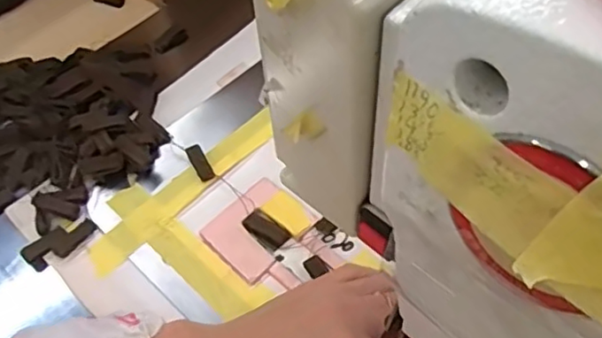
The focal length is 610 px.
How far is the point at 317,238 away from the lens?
1.255ft

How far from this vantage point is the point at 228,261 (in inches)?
14.92

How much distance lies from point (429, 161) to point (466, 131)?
1.4cm

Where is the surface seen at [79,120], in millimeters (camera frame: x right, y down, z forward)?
(-157, -34, 435)

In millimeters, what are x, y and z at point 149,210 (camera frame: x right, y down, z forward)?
(-100, 27, 404)

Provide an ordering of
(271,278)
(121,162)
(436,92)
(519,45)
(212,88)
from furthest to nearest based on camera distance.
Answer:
(212,88)
(121,162)
(271,278)
(436,92)
(519,45)

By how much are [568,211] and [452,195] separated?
0.029 metres

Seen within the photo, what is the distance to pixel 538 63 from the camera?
0.385 ft

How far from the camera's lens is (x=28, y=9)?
57.4cm

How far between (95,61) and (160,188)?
0.485ft

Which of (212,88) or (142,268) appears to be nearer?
(142,268)

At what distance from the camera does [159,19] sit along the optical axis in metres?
0.515

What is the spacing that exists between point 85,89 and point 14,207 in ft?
0.345

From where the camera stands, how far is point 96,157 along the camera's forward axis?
41.1 centimetres

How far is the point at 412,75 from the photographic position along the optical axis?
0.143 metres

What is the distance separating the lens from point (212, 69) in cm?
47.5

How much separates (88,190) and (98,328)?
0.459 feet

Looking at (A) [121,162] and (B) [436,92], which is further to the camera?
(A) [121,162]

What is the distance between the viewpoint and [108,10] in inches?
22.00

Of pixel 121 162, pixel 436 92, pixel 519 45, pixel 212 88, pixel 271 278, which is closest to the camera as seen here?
pixel 519 45

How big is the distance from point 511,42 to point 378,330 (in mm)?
212

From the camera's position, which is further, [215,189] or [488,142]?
[215,189]

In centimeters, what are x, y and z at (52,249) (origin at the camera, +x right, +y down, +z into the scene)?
(-15.6, 5.1, 38.7)
